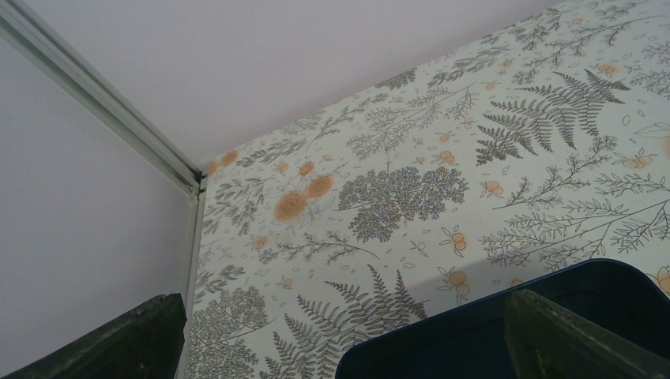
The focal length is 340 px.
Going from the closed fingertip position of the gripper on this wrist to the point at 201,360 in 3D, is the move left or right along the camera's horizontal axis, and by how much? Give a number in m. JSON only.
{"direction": "left", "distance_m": 0.126}

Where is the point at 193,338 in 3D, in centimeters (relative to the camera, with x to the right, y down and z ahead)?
(-13.9, 14.6, 33.0)

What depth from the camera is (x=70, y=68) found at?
0.375 meters

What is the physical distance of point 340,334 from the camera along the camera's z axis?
11.00 inches

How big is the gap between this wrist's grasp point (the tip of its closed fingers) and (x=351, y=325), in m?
0.201

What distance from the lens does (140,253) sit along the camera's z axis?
1.283 feet

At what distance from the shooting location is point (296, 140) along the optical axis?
45.7 cm

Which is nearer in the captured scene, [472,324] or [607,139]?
[472,324]

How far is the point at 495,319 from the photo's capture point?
0.770 ft

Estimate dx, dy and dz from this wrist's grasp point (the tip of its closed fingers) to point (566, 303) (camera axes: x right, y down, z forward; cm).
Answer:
(14.9, 4.1, 12.7)

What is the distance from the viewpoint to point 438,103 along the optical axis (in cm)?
40.0

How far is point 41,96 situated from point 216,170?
8.02 inches

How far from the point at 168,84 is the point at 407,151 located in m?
0.312

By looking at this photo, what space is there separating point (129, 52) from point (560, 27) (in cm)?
51.0

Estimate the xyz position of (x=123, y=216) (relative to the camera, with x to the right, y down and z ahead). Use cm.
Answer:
(-24.5, 3.2, 39.1)

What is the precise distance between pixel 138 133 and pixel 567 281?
48.5cm

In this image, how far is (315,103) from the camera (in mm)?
486

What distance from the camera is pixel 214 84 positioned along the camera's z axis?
0.444m

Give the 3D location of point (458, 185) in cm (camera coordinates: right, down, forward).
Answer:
(11.6, -0.3, 32.3)

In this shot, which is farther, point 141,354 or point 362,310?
point 362,310

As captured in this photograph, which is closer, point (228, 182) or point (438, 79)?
point (438, 79)

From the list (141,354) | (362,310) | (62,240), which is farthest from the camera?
(62,240)

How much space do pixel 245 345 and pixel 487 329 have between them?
8.00 inches

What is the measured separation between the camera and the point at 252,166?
459 millimetres

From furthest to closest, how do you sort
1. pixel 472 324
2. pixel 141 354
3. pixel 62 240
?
pixel 62 240
pixel 472 324
pixel 141 354

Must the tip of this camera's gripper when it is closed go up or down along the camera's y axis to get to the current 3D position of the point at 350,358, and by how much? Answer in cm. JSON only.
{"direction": "down", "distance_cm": 7.2}

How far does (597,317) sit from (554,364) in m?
0.184
